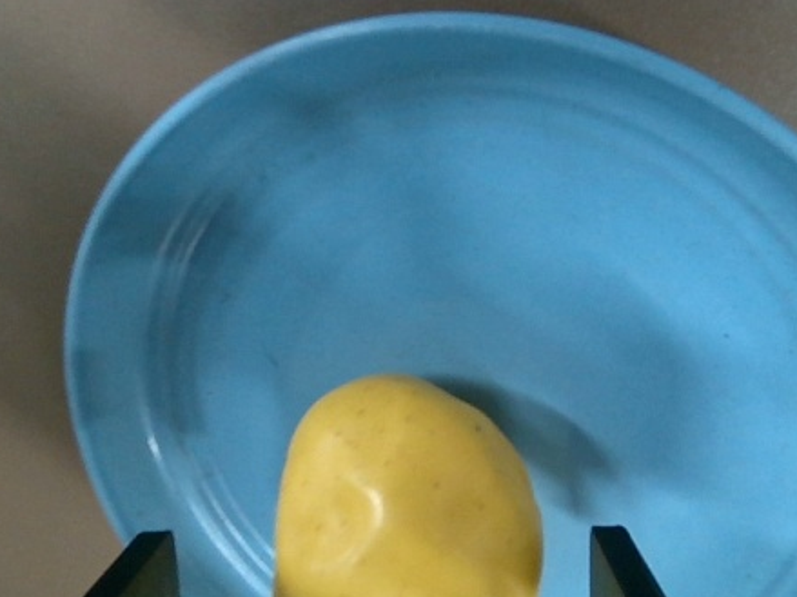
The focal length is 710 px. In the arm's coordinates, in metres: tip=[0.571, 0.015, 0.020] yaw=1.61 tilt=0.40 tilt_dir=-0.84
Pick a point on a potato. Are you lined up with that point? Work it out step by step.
Potato: pixel (411, 548)
Spot straight below the gripper: (384, 545)
Offset right in the picture ≈ 0.014 m
Offset up in the picture ≈ 0.019 m
Picture right, in the arm's axes = (cos(yaw), sin(yaw)) = (cos(1.61), sin(1.61)) = (-0.039, 0.999)
Picture up, in the arm's axes = (-sin(yaw), cos(yaw)) = (-0.999, -0.039)
Move = offset right × picture right + offset up × picture up = 0.014 × (-0.039, 0.999) + 0.019 × (-0.999, -0.039) = (-0.020, 0.013) m
Goal = tip + move = (0.571, 0.015) + (-0.020, 0.013) = (0.551, 0.028) m
Length of the move = √((-0.020)² + 0.013²) = 0.024 m
Lined up (within 0.02 m)? 0.024 ≥ 0.02, so no
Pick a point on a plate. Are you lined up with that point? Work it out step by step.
Plate: pixel (663, 307)
Spot straight below the gripper: (384, 545)
Offset right in the picture ≈ 0.056 m
Offset up in the picture ≈ 0.058 m
Picture right, in the arm's axes = (cos(yaw), sin(yaw)) = (cos(1.61), sin(1.61)) = (-0.039, 0.999)
Picture up, in the arm's axes = (-sin(yaw), cos(yaw)) = (-0.999, -0.039)
Move = offset right × picture right + offset up × picture up = 0.056 × (-0.039, 0.999) + 0.058 × (-0.999, -0.039) = (-0.060, 0.054) m
Goal = tip + move = (0.571, 0.015) + (-0.060, 0.054) = (0.511, 0.069) m
Length of the move = √((-0.060)² + 0.054²) = 0.081 m
Lined up (within 0.02 m)? 0.081 ≥ 0.02, so no
